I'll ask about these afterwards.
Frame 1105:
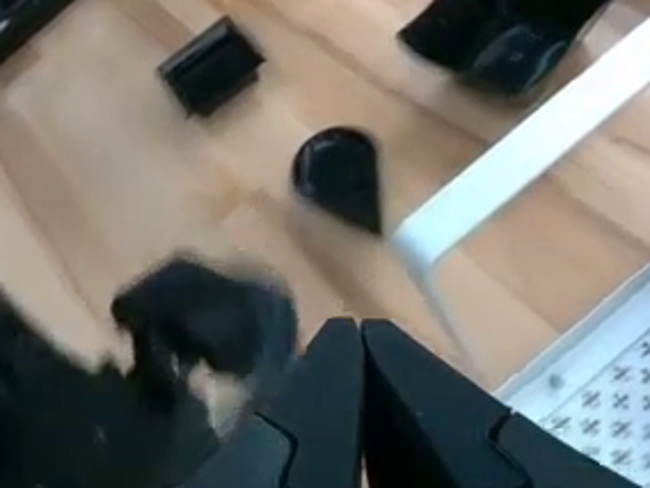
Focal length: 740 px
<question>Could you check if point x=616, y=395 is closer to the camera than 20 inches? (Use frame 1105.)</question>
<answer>yes</answer>
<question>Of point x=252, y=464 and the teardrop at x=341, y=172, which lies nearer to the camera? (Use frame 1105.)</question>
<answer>point x=252, y=464</answer>
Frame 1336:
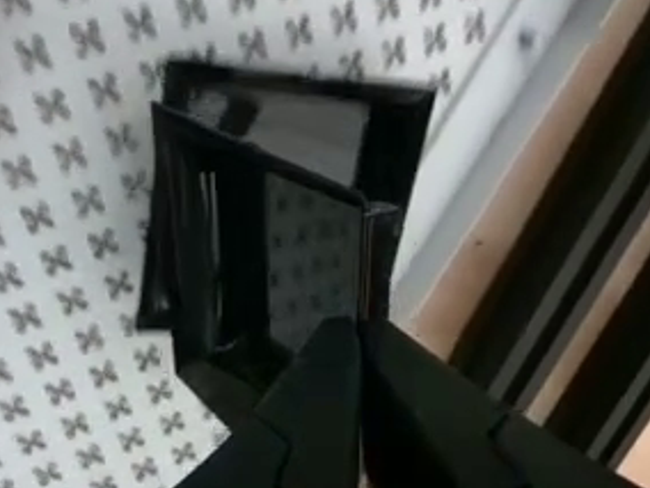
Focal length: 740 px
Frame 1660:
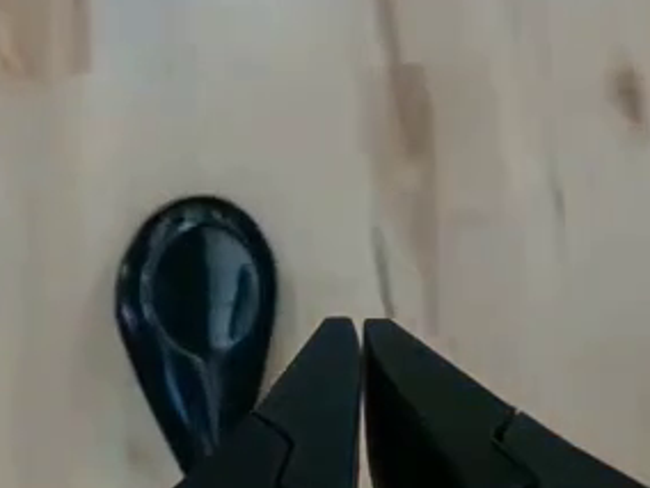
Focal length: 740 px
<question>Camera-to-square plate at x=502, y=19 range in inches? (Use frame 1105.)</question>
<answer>16.4</answer>
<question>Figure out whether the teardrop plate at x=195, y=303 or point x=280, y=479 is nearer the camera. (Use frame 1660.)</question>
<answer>point x=280, y=479</answer>
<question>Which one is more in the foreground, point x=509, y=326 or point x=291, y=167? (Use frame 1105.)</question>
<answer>point x=509, y=326</answer>
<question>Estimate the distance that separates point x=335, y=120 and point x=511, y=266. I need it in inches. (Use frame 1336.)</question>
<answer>3.2</answer>
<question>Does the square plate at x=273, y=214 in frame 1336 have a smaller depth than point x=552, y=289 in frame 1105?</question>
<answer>yes</answer>
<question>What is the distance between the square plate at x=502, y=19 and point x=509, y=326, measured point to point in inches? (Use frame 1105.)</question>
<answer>7.2</answer>
